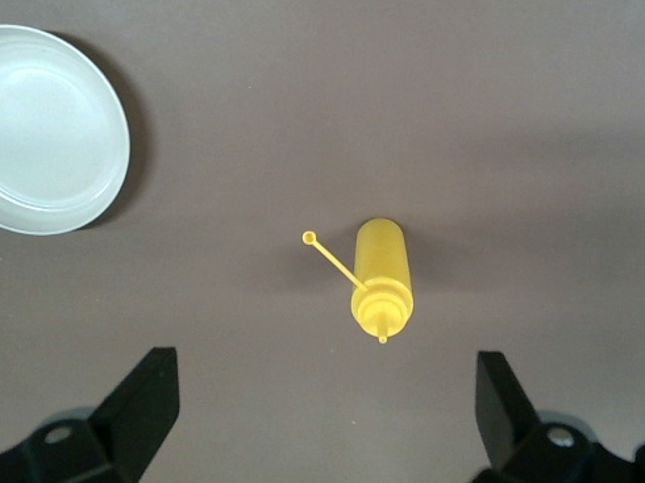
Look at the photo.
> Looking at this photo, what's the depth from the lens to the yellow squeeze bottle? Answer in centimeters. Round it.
roughly 37 centimetres
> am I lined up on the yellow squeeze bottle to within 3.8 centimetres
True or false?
false
